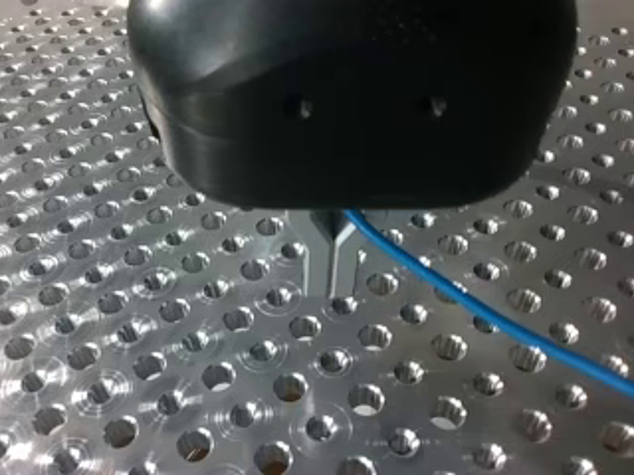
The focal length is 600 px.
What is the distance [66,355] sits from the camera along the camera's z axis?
169 mm

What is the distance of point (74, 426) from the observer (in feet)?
0.50

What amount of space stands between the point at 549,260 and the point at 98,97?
7.82 inches

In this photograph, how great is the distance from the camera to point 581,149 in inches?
8.94

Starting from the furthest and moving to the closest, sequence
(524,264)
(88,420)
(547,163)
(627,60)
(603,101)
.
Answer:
(627,60) → (603,101) → (547,163) → (524,264) → (88,420)

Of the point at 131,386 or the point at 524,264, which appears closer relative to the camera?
the point at 131,386

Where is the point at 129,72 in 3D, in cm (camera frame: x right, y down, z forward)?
(-8.8, -7.7, 28.1)

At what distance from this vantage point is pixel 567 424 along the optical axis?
5.96 inches

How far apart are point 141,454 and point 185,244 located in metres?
0.07

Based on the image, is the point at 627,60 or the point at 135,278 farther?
the point at 627,60

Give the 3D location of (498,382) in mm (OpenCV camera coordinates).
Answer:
(47, 38, 160)

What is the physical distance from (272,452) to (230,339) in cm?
3.6

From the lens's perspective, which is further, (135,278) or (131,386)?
(135,278)

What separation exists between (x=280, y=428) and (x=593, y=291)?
0.326ft

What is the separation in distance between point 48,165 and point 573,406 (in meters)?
0.20

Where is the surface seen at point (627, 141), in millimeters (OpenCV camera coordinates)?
(114, -35, 230)

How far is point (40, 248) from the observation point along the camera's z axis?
201mm

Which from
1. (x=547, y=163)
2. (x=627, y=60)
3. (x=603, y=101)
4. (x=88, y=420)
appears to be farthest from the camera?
(x=627, y=60)

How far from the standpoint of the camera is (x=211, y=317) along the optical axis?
17.8 centimetres

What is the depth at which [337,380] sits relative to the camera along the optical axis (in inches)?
6.34

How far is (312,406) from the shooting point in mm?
156

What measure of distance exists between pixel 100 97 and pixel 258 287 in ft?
0.45

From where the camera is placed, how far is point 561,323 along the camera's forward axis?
17.3 cm
